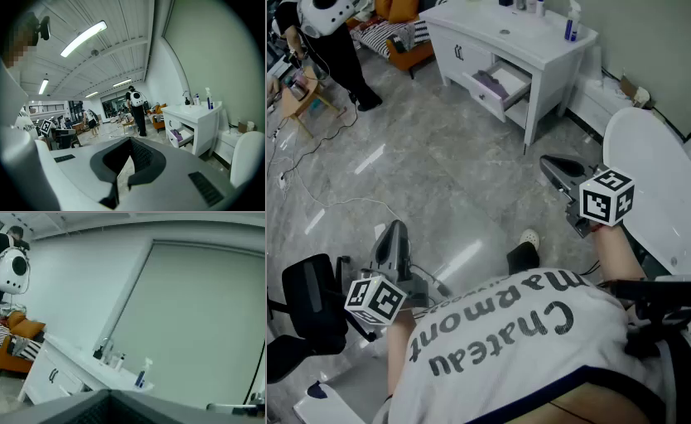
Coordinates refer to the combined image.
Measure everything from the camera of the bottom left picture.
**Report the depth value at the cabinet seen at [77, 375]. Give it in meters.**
1.07

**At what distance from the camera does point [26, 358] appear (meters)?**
1.50

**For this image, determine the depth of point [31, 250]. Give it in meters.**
3.69

